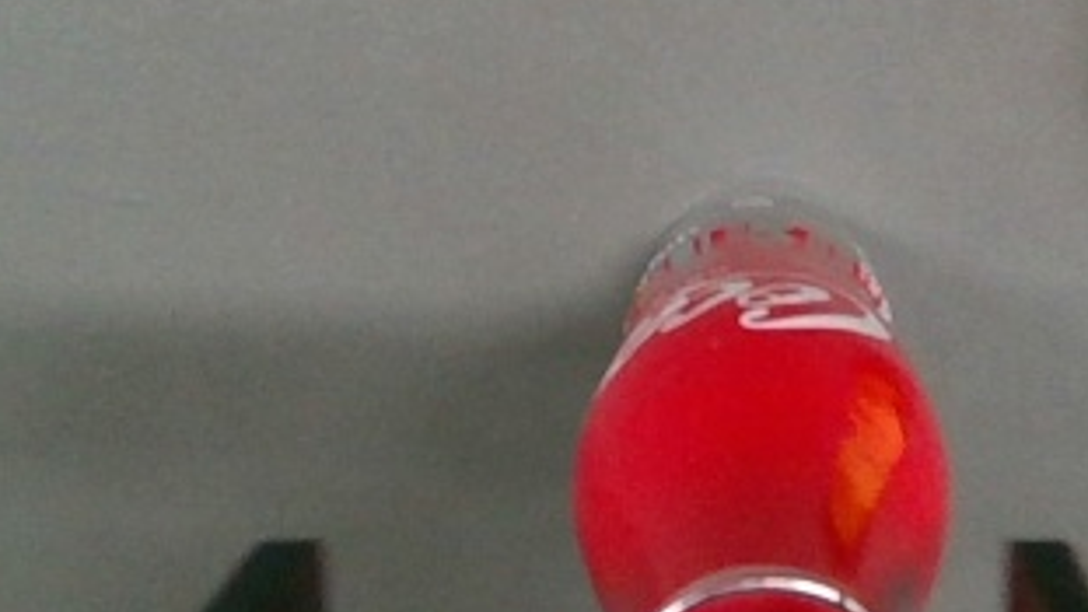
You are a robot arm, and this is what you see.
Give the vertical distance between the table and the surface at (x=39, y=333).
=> It's 0.000 m up.
